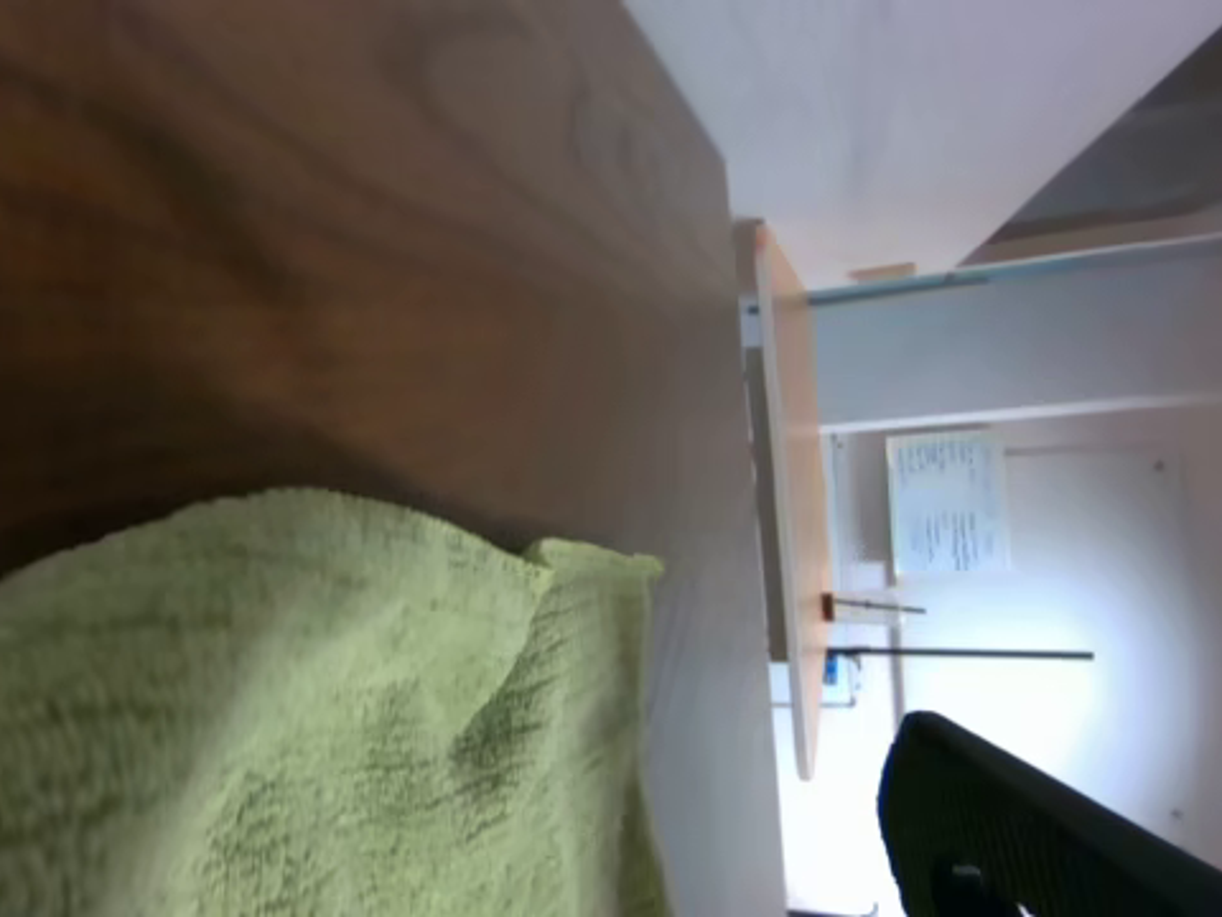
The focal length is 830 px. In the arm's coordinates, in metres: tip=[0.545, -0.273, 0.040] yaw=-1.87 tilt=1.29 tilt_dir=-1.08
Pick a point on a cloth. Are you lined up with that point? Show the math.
Cloth: at (352, 750)
Where the gripper would land if it went straight down: (152, 741)
Error right in the picture ≈ 0.039 m
Error up in the picture ≈ -0.003 m
Picture right, in the arm's axes = (cos(yaw), sin(yaw)) = (cos(-1.87), sin(-1.87)) = (-0.295, -0.956)
Picture up, in the arm's axes = (-sin(yaw), cos(yaw)) = (0.956, -0.295)
Move = error right * picture right + error up * picture up = 0.039 * (-0.295, -0.956) + (-0.003) * (0.956, -0.295) = (-0.014, -0.036) m
Target = tip + move = (0.545, -0.273) + (-0.014, -0.036) = (0.531, -0.309) m
Length of the move = sqrt((-0.014)^2 + (-0.036)^2) = 0.039 m
Lined up (within 0.02 m)? 0.039 >= 0.02, so no
